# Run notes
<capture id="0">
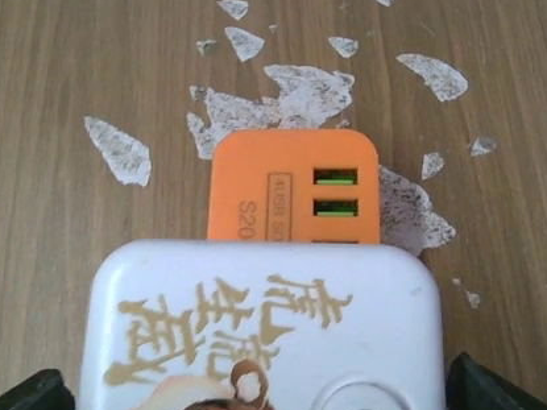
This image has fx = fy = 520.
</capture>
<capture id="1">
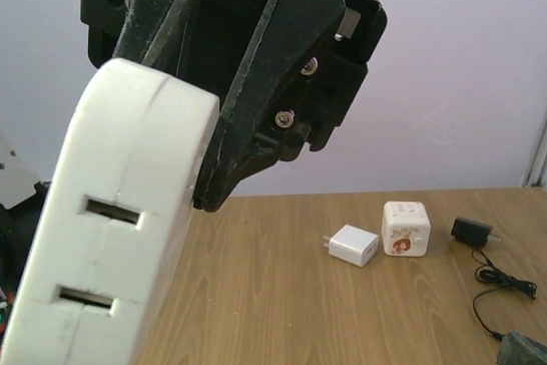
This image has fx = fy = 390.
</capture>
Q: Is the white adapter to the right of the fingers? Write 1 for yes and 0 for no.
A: 1
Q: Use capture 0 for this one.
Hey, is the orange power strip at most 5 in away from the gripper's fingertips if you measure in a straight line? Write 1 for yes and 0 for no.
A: 1
